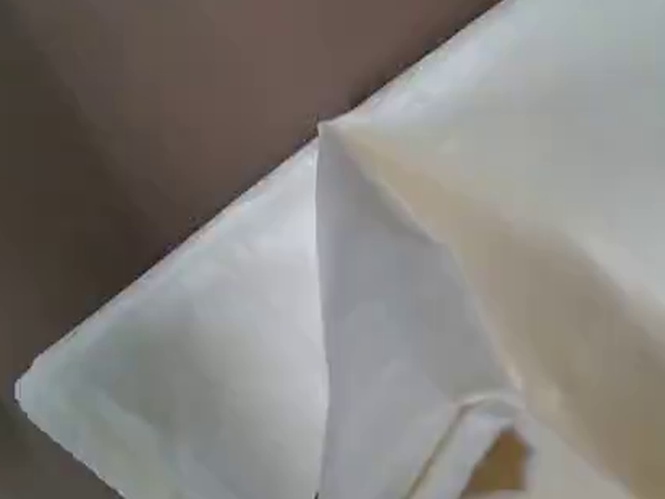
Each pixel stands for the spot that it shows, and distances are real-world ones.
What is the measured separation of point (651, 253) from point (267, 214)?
0.490 feet

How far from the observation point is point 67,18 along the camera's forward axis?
11.37 inches

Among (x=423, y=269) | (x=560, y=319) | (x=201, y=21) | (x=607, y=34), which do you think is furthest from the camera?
(x=201, y=21)

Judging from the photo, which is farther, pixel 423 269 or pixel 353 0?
pixel 353 0

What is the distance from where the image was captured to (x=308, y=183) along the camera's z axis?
254 millimetres

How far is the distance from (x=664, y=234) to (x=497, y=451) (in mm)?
141

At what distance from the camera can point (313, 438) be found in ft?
0.934

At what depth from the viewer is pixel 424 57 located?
9.16 inches

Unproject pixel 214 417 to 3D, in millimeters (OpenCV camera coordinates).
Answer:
(-56, 80, 302)

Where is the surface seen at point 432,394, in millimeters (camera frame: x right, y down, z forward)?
(18, 26, 109)

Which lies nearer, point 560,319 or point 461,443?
point 461,443

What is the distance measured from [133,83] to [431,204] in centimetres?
14.1

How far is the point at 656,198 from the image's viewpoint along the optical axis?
0.213 meters

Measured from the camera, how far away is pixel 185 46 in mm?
271

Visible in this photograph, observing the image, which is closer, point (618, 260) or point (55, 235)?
point (618, 260)

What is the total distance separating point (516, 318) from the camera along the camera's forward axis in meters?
0.237

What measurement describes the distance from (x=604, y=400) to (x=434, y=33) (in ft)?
0.506

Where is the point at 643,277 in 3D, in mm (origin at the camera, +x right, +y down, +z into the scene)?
(113, 10, 218)

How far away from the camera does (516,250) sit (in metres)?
0.230

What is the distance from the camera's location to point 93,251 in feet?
1.031

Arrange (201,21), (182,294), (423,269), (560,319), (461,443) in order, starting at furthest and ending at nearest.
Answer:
(182,294) → (201,21) → (560,319) → (423,269) → (461,443)

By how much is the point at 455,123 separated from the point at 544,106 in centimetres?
3.2

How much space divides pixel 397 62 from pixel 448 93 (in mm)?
25
